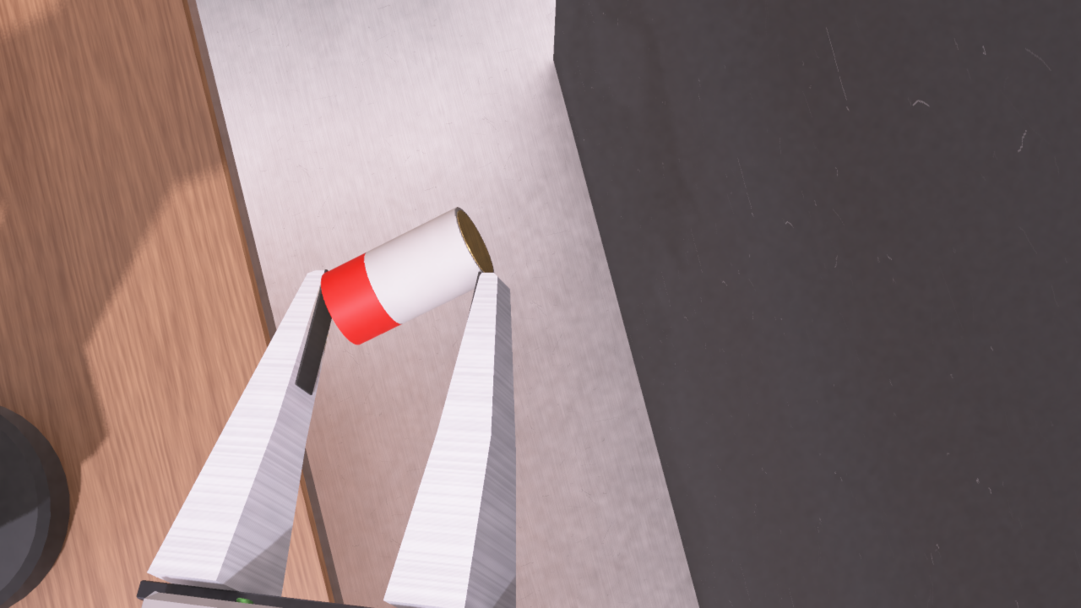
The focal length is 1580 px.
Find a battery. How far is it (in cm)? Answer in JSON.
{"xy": [405, 276], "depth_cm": 49.4}
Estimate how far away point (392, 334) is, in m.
1.63
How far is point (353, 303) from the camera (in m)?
0.50
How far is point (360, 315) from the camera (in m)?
0.50
